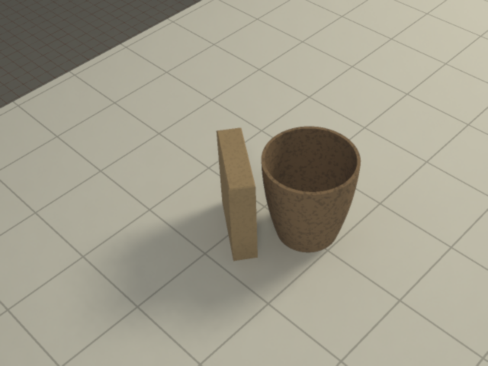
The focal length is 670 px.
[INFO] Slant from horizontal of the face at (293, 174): 81 degrees
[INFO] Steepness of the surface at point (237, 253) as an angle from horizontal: 90 degrees
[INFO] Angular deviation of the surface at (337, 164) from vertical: 6 degrees
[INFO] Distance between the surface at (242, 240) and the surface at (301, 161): 6.9 centimetres
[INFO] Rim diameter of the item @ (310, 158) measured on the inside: 5.7 centimetres
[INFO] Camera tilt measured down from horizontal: 46 degrees
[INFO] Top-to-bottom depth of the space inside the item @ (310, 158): 6.0 centimetres
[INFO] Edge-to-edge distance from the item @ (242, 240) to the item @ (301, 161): 0.7 centimetres
